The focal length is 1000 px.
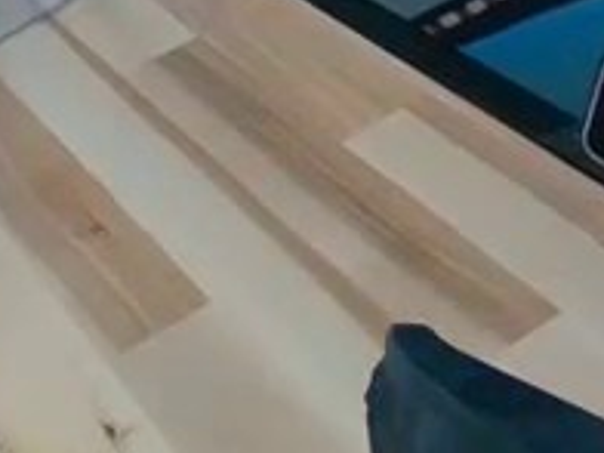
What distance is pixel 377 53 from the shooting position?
0.448 meters

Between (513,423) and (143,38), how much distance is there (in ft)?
1.336

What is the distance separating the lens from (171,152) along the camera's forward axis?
0.409 metres

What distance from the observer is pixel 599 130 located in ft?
1.222

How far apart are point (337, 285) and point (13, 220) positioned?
0.129 meters

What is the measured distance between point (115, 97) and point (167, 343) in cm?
14.1

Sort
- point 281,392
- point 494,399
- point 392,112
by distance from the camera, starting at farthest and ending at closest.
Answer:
point 392,112
point 281,392
point 494,399

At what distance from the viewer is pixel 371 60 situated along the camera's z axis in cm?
44.7

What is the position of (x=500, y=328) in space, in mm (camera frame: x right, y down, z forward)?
(61, 32, 343)

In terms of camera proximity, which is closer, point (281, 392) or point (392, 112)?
point (281, 392)

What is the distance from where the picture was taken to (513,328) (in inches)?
13.52

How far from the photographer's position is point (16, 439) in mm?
313

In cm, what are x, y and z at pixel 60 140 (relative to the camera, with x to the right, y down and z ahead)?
(-10.3, -3.7, 41.7)

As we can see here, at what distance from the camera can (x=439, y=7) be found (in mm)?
1867

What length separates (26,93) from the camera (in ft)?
1.447

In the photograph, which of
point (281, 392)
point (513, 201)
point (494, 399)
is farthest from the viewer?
point (513, 201)

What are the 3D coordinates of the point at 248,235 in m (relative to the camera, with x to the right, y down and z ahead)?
(-0.021, 0.003, 0.375)

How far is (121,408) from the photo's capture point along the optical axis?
0.322 m

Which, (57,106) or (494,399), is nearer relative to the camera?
(494,399)

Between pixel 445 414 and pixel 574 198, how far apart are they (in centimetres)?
30.5

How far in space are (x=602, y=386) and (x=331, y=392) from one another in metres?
0.079

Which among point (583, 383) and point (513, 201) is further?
point (513, 201)

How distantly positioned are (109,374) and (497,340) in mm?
125
